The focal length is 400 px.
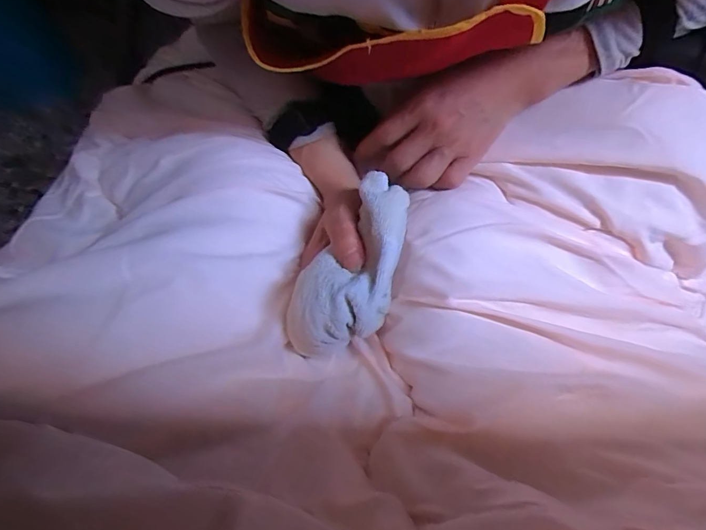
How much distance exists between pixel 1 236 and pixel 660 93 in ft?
3.968

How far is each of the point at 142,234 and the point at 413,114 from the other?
0.217 metres

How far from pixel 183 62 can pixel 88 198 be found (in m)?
0.179

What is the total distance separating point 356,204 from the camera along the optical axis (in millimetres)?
304

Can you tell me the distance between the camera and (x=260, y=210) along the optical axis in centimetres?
31.1

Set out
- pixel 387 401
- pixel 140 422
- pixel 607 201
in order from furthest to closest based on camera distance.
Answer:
pixel 607 201
pixel 387 401
pixel 140 422

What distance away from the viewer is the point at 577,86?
0.315 meters

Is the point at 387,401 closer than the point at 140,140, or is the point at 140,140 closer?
the point at 387,401

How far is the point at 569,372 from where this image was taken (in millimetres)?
297

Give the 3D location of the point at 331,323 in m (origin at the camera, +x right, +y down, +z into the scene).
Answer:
(-0.014, 0.036, 0.250)

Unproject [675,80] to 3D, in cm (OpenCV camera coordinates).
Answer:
(24.4, -13.9, 30.6)

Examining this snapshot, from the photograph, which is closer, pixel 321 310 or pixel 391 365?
pixel 321 310

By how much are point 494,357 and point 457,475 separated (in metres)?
0.085

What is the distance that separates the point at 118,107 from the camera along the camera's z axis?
15.33 inches

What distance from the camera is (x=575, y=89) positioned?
0.315m

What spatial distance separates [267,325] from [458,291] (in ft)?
0.445

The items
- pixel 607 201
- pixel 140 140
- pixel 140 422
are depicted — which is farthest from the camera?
pixel 140 140

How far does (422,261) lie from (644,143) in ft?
0.614

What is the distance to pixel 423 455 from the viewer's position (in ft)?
0.804

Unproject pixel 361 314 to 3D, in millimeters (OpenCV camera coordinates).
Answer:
(5, 30, 246)

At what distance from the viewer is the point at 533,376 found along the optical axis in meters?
0.280

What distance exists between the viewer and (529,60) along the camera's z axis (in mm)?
293

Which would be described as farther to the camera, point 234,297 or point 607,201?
point 607,201
